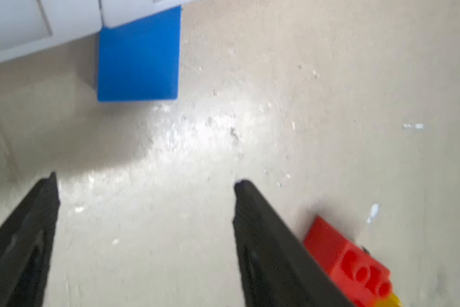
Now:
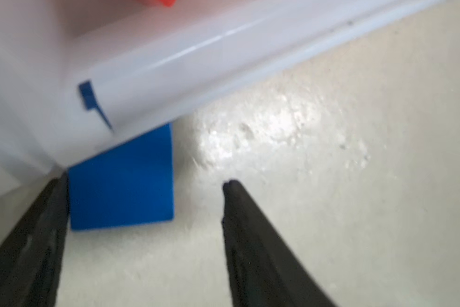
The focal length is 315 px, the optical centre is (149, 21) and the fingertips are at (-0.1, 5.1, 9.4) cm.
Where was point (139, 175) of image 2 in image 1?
[154, 54]
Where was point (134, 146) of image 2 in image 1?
[154, 24]
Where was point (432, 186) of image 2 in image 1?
[361, 103]
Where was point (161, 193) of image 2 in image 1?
[169, 73]
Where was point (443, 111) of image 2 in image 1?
[370, 46]
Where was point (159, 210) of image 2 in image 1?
[167, 90]
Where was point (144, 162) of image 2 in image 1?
[158, 42]
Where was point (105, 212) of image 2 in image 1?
[125, 84]
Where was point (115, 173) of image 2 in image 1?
[136, 48]
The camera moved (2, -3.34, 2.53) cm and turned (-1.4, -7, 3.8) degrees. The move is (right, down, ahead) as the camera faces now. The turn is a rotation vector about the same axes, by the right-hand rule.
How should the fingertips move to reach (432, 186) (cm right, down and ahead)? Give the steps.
Same point in image 1: (361, 103)
Lens distortion: small
Corrected for the turn = (361, 103) rotated by (1.4, 7, -3.8) degrees = (426, 86)
Parallax in y = 86 − 186 = -100 px
Pixels from centre = 86 − 21 = 65 px
Depth = (focal length × move down − pixels from centre × move ahead) ÷ parallax = (315 × (-3.34) − 65 × 2.53) ÷ (-100) = (-1052.1 − 164.45) ÷ (-100) = -1216.55 ÷ (-100) = 12.2 cm
Right of the camera ≈ 11.1 cm
Down from the camera ≈ 5.9 cm
Offset = (right, down, depth) − fingertips = (11.1, 5.9, 12.2) − (-0.1, 5.1, 9.4) = (11.2, 0.8, 2.8) cm
Between the fingers? no
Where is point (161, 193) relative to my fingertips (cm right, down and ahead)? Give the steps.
Same point in image 1: (169, 73)
Lens distortion: small
Corrected for the turn = (169, 73) rotated by (1.4, 7, -3.8) degrees = (211, 63)
Parallax in y = 63 − 193 = -130 px
Pixels from centre = 63 − 21 = 42 px
Depth = (focal length × move down − pixels from centre × move ahead) ÷ parallax = (315 × (-3.34) − 42 × 2.53) ÷ (-130) = (-1052.1 − 106.26) ÷ (-130) = -1158.36 ÷ (-130) = 8.9 cm
Right of the camera ≈ 0.4 cm
Down from the camera ≈ 4.6 cm
Offset = (right, down, depth) − fingertips = (0.4, 4.6, 8.9) − (-0.1, 5.1, 9.4) = (0.5, -0.5, -0.5) cm
Between the fingers? yes
